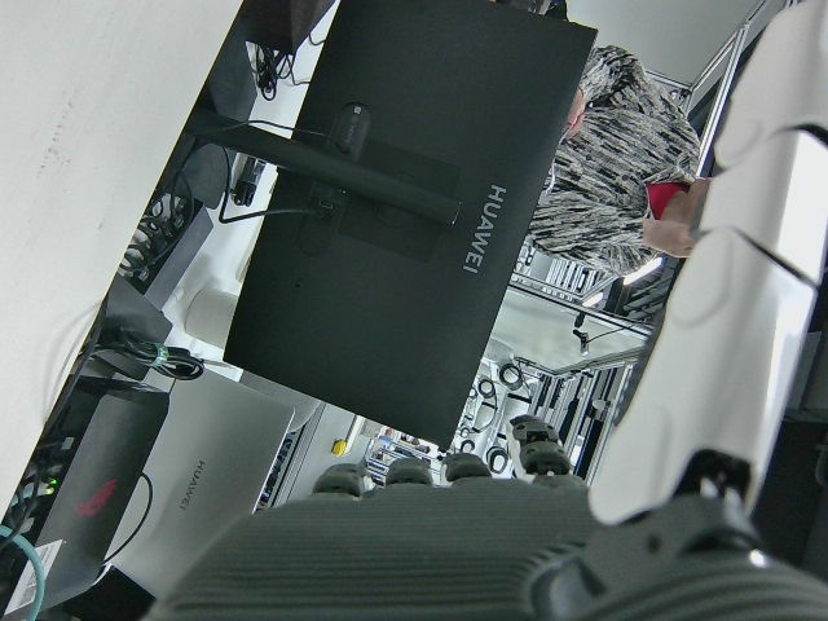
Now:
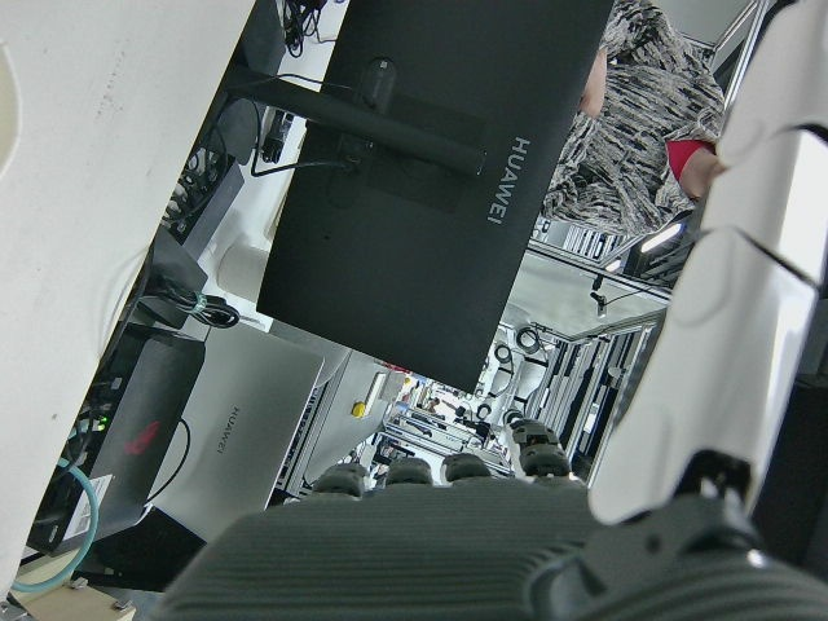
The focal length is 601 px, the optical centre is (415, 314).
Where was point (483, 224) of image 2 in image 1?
[459, 273]
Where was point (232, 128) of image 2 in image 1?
[199, 173]
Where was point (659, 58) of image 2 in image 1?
[636, 102]
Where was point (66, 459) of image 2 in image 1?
[9, 528]
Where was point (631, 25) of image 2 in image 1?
[611, 71]
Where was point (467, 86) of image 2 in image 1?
[442, 132]
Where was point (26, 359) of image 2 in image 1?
out of view
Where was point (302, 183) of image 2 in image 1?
[271, 230]
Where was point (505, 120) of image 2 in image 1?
[481, 168]
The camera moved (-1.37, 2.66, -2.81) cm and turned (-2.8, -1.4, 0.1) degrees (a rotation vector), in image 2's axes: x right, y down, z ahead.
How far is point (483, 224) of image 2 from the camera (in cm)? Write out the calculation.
Same point in image 1: (459, 273)
Lens distortion: small
Without the rotation = (459, 273) rotated by (2.8, 1.4, -0.1) degrees = (474, 243)
Parallax in y = 243 - 224 = 19 px
Pixels from centre = 243 - 314 = -71 px
Depth = (focal length × move down - pixels from centre × move ahead) / parallax = (601 × 2.66 - (-71) × (-2.81)) / 19 = (1598.66 - 199.51) / 19 = 1399.15 / 19 = 73.6 cm
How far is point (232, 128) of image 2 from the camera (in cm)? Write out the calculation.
Same point in image 1: (199, 173)
Lens distortion: small
Without the rotation = (199, 173) rotated by (2.8, 1.4, -0.1) degrees = (213, 143)
Parallax in x = 213 - 232 = -19 px
Pixels from centre = 213 - 415 = -202 px
Depth = (focal length × move right - pixels from centre × move ahead) / parallax = (601 × (-1.37) - (-202) × (-2.81)) / (-19) = (-823.37 - 567.62) / (-19) = -1390.99 / (-19) = 73.2 cm
